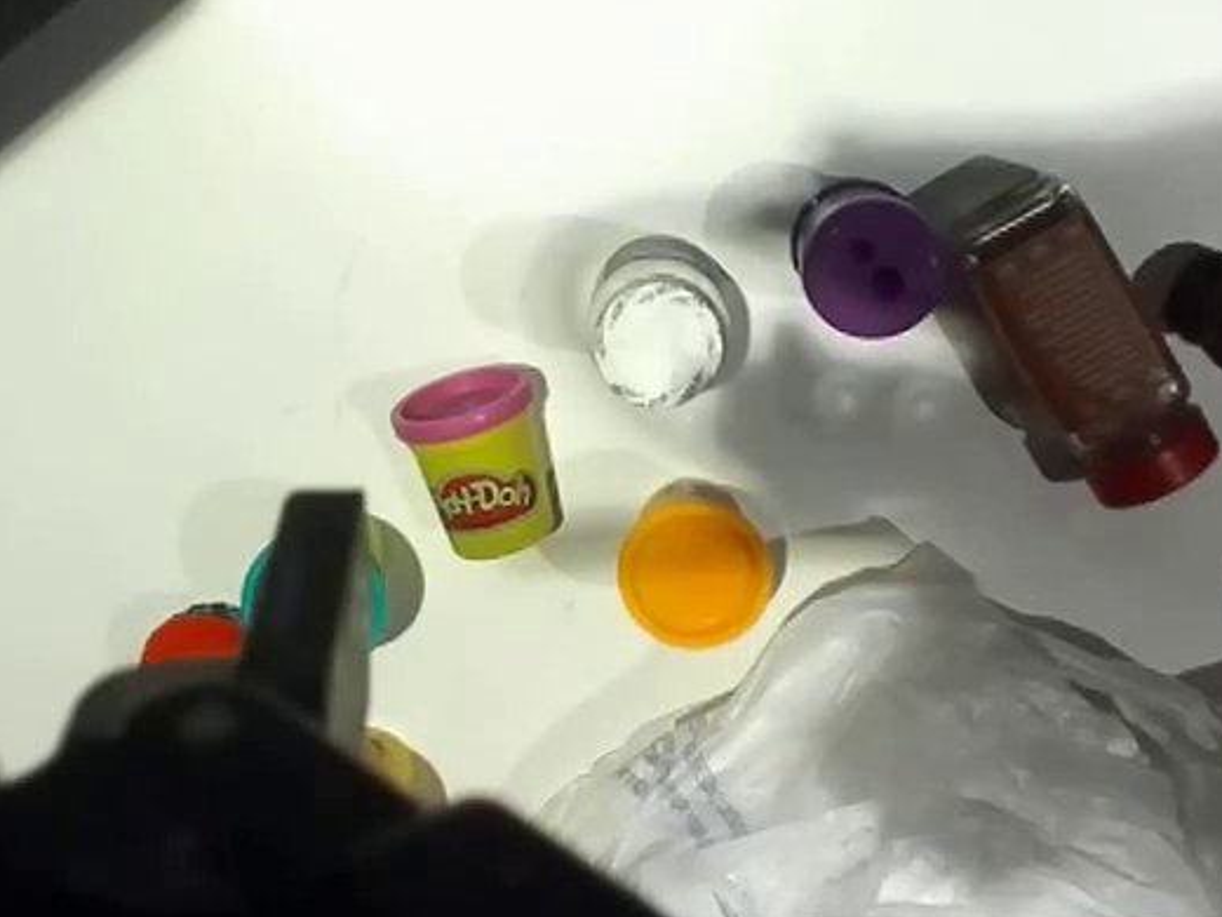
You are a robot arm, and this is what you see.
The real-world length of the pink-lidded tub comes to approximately 6.7 cm.
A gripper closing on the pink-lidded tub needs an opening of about 4.6 cm.
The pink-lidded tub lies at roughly 58.6 cm from the camera.
